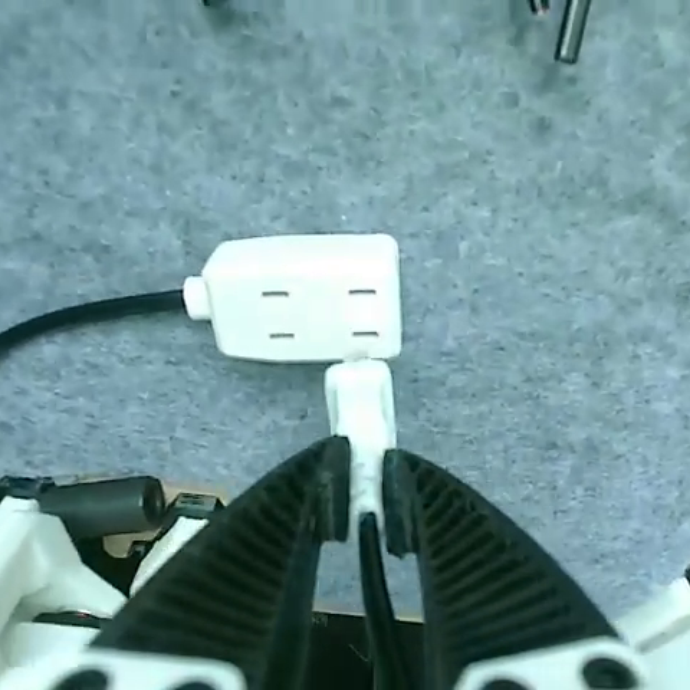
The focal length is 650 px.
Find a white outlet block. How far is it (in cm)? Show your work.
Pixel: (306, 298)
Edge pixels: (184, 298), (400, 298)
Span in the image = 400 − 184 = 216 px
Actual span ≈ 5.6 cm
Depth = focal length × actual span ÷ span in the image = 650 × 5.6 ÷ 216 = 16.9 cm
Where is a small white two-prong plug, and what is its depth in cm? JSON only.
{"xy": [360, 410], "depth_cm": 14.2}
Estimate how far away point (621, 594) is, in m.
0.244
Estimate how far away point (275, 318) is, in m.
0.164
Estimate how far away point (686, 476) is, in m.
0.220
